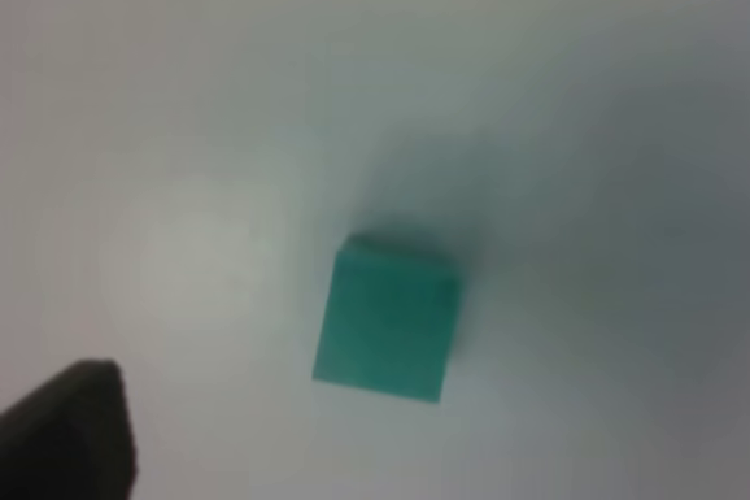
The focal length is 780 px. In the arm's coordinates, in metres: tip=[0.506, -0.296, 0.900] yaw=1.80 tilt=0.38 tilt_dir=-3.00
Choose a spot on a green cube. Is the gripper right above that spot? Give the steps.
Green cube: at (388, 320)
Where the gripper would land: (413, 289)
Offset right in the image: about -0.008 m
Offset up in the image: about -0.009 m
Image right, in the arm's axes = (cos(yaw), sin(yaw)) = (cos(1.80), sin(1.80)) = (-0.227, 0.974)
Image up, in the arm's axes = (-sin(yaw), cos(yaw)) = (-0.974, -0.227)
Move = offset right * image right + offset up * image up = -0.008 * (-0.227, 0.974) + (-0.009) * (-0.974, -0.227) = (0.011, -0.006) m
Target = tip + move = (0.506, -0.296) + (0.011, -0.006) = (0.517, -0.302) m
Length of the move = sqrt(0.011^2 + (-0.006)^2) = 0.013 m
Lined up (within 0.02 m)? 0.013 < 0.02, so yes
